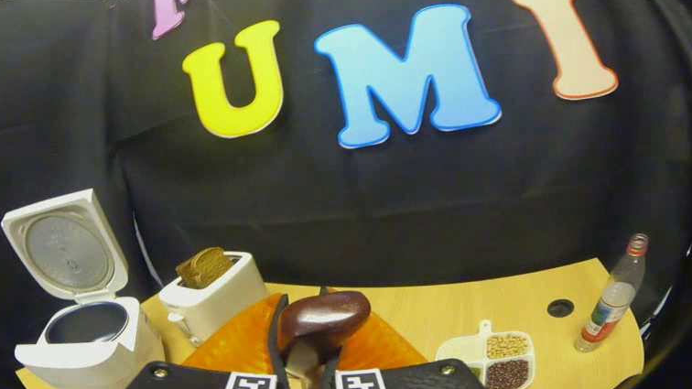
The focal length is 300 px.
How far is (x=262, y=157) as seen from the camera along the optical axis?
0.677 m

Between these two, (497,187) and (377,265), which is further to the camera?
(377,265)

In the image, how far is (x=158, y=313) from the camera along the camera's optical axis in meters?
0.618

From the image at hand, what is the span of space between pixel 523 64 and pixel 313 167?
1.679 ft

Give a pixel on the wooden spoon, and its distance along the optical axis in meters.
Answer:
(322, 319), 0.089 meters

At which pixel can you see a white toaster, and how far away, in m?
[215,292], 0.430 m

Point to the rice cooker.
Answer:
(84, 347)

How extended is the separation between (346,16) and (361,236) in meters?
0.546

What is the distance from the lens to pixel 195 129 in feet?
2.333

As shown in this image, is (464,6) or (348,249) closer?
(464,6)

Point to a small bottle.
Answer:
(613, 297)

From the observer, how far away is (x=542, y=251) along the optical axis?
0.530m

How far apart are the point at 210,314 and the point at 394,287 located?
381mm

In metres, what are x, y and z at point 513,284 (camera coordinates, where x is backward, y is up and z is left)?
(-0.505, -0.209, -0.345)

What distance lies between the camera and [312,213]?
678mm

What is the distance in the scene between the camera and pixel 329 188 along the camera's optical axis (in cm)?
64.7

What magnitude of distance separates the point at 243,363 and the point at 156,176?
899mm

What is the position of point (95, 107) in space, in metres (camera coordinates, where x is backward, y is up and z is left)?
(-0.701, 0.325, 0.850)

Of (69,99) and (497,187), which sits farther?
(69,99)

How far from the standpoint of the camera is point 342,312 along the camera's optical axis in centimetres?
9.1

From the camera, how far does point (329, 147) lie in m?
0.621
